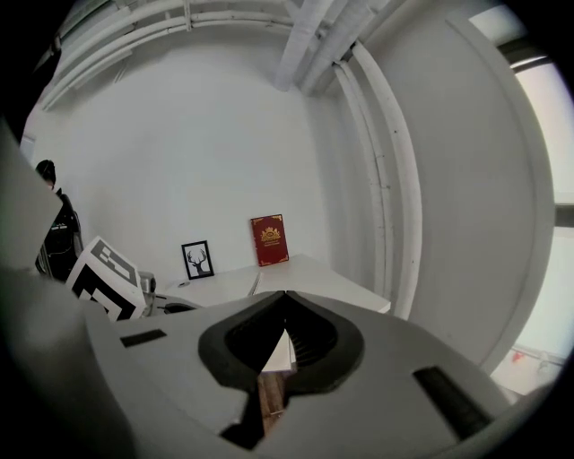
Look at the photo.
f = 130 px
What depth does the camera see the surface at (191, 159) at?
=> approx. 62.9 centimetres
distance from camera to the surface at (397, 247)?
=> approx. 55.6 centimetres
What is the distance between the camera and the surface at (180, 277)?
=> approx. 63.0 centimetres
